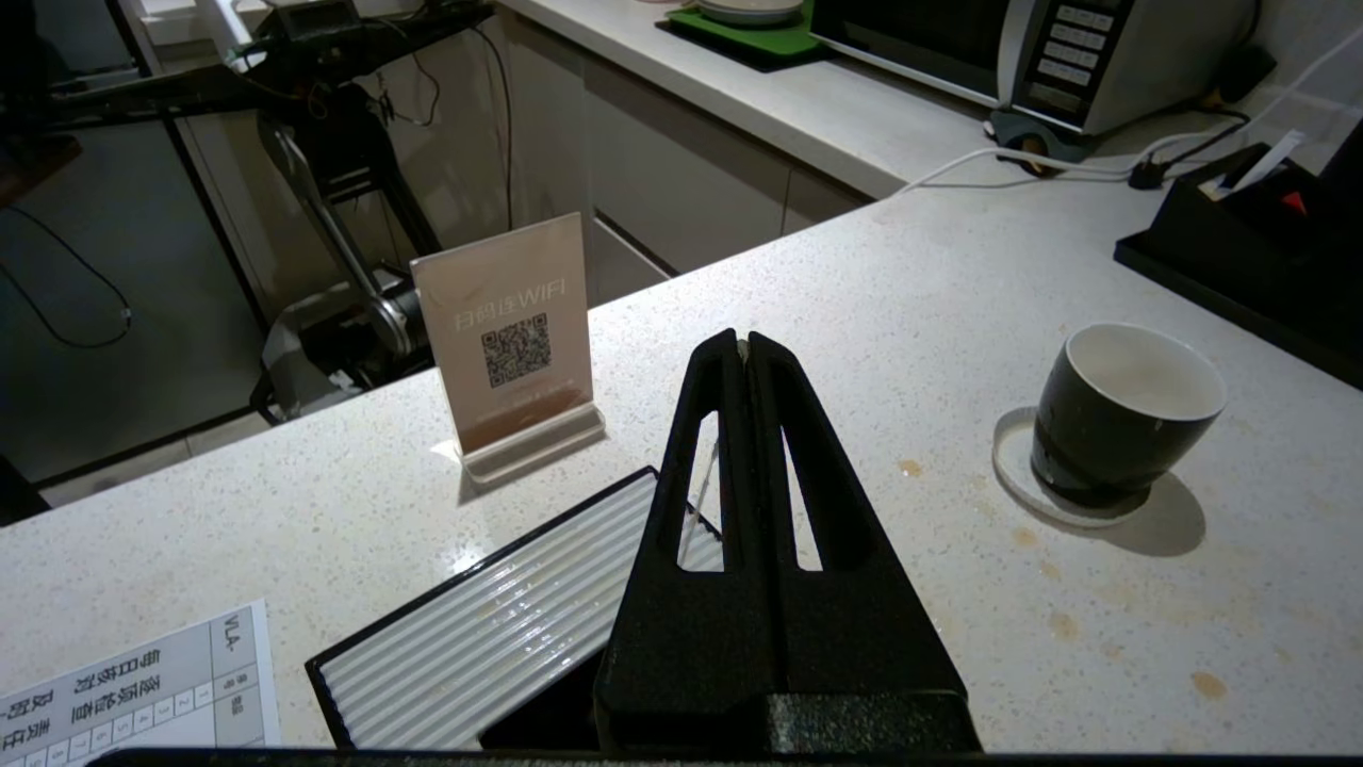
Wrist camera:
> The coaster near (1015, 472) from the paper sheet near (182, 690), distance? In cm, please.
approx. 50.7cm
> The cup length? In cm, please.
approx. 12.1cm
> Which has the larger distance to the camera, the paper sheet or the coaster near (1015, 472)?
the coaster
